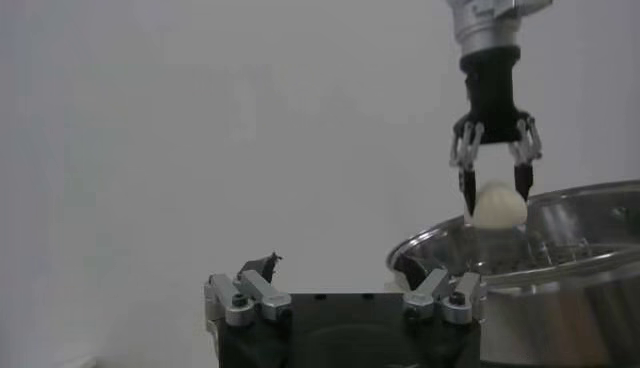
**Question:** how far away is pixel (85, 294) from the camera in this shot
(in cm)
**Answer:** approx. 67.7cm

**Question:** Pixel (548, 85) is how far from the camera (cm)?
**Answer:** approx. 66.5cm

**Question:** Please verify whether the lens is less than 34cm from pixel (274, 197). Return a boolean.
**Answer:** false

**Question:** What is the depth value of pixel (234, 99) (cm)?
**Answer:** approx. 67.4cm

